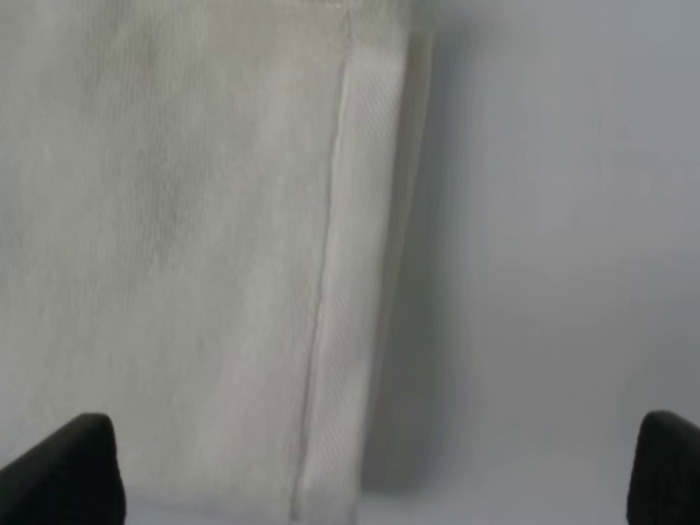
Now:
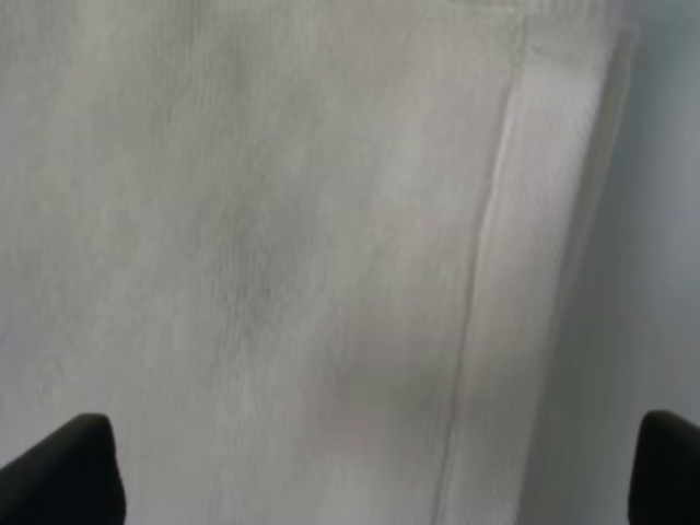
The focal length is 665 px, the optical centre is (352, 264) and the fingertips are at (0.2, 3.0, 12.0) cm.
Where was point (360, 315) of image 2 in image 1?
[248, 229]
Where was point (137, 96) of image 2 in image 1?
[74, 67]
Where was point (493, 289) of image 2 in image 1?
[345, 200]
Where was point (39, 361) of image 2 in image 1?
out of view
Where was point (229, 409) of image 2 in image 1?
[143, 309]
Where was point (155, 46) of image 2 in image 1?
[89, 33]
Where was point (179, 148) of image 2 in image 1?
[106, 104]
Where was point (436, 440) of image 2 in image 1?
[308, 317]
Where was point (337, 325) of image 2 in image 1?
[230, 238]
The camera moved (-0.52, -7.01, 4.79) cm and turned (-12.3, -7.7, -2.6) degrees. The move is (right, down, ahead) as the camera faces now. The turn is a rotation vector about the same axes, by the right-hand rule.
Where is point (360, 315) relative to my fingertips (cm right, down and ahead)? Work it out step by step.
In image 1: (248, 229)
Lens distortion: small
Without the rotation = (248, 229) rotated by (12.3, 7.7, 2.6) degrees = (341, 80)
Disparity in y = 80 - 315 = -235 px
Pixels from centre = 80 - 264 = -184 px
Depth = (focal length * move down - pixels from centre * move ahead) / disparity = (665 * (-7.01) - (-184) * 4.79) / (-235) = (-4661.65 - (-881.36)) / (-235) = -3780.29 / (-235) = 16.1 cm
Right of the camera = (x - centre x) * depth / focal length = (360 - 352) * 16.1 / 665 = 0.2 cm
Down from the camera = (y - centre y) * depth / focal length = (315 - 264) * 16.1 / 665 = 1.2 cm
Offset = (right, down, depth) - fingertips = (0.2, 1.2, 16.1) - (0.2, 3.0, 12.0) = (0.0, -1.8, 4.1) cm
Between the fingers? no
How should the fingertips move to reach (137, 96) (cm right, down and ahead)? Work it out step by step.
In image 1: (74, 67)
Lens distortion: small
Without the rotation = (74, 67) rotated by (12.3, 7.7, 2.6) degrees = (167, -99)
Disparity in y = -99 - 96 = -195 px
Pixels from centre = -99 - 264 = -363 px
Depth = (focal length * move down - pixels from centre * move ahead) / disparity = (665 * (-7.01) - (-363) * 4.79) / (-195) = (-4661.65 - (-1738.77)) / (-195) = -2922.88 / (-195) = 15.0 cm
Right of the camera = (x - centre x) * depth / focal length = (137 - 352) * 15.0 / 665 = -4.8 cm
Down from the camera = (y - centre y) * depth / focal length = (96 - 264) * 15.0 / 665 = -3.8 cm
Offset = (right, down, depth) - fingertips = (-4.8, -3.8, 15.0) - (0.2, 3.0, 12.0) = (-5.0, -6.8, 3.0) cm
Between the fingers? no
